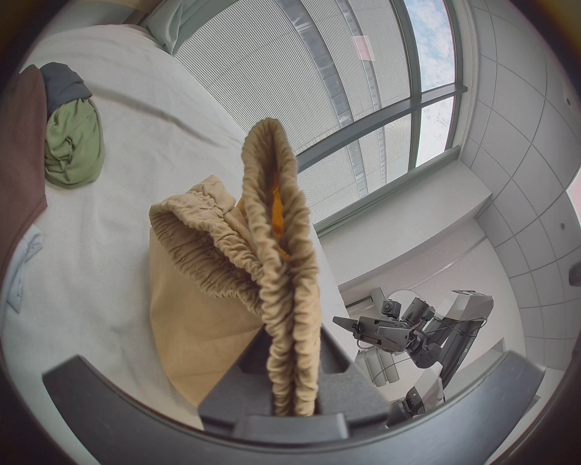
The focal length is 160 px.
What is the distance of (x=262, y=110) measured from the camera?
932 millimetres

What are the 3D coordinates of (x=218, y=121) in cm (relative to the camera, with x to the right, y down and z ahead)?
(-32.8, -50.9, 58.0)

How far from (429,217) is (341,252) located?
4.239 feet

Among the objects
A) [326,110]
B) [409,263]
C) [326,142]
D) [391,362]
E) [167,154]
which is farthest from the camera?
[409,263]

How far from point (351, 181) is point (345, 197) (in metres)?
0.243

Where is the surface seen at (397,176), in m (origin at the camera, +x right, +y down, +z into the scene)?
(1.497, -0.786, 1.851)

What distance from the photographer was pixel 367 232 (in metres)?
1.950

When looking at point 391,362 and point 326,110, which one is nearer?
point 326,110

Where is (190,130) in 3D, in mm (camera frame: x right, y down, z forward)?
(-289, -297, 355)

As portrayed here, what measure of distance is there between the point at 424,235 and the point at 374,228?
0.670 meters

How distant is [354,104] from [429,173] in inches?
63.14

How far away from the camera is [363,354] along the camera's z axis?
181.0 cm

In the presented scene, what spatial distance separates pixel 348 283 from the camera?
6.646 feet

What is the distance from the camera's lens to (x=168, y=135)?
26.8 centimetres

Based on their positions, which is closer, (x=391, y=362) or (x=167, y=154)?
(x=167, y=154)

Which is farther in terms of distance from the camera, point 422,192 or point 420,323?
point 422,192

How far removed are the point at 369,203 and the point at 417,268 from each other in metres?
1.338

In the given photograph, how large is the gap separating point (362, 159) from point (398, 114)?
59.0 centimetres

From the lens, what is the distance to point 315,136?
4.127 feet

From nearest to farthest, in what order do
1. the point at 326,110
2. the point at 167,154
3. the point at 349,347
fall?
the point at 167,154 < the point at 349,347 < the point at 326,110

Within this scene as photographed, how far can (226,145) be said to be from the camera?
548 millimetres

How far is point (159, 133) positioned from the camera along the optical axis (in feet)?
0.803

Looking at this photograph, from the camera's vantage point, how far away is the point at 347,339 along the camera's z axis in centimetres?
71.9
